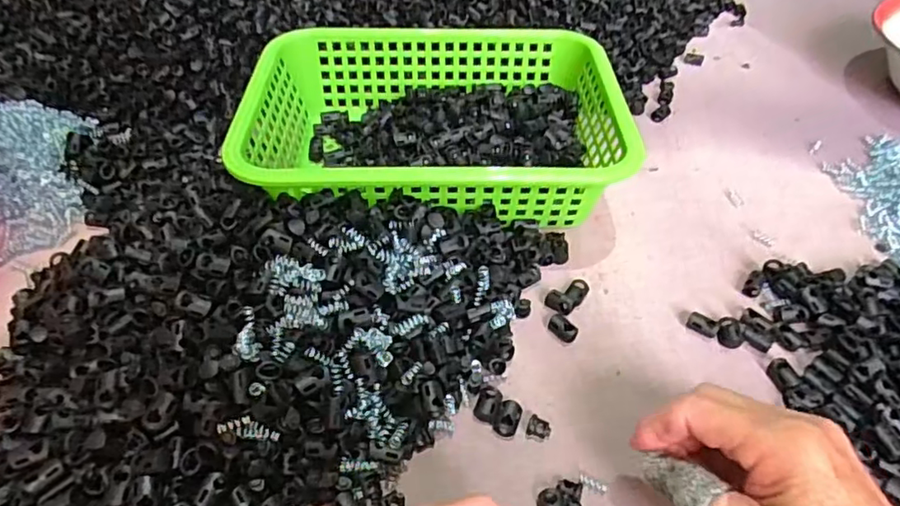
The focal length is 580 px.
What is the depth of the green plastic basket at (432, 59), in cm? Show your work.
Endpoints: (244, 93), (644, 143)
Actual size ≈ 34.2 cm
Size in pixels = √((644 - 244)² + (143 - 93)²) = 403 px
Depth = focal length · actual size / size in pixels = 580 · 34.2 / 403 = 49.2 cm
